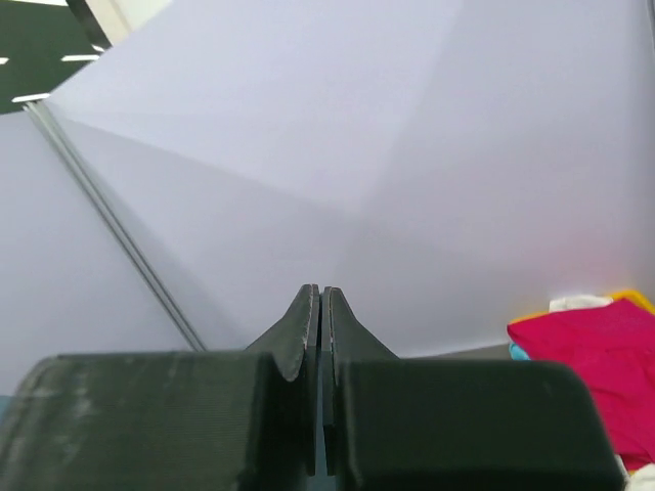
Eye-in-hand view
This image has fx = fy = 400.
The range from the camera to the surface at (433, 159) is 77.4cm.
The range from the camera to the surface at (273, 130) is 83.7cm.
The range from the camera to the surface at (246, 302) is 107.8cm.
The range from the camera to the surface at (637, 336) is 61.3cm.
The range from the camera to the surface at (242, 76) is 80.0cm.
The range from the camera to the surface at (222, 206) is 95.9cm.
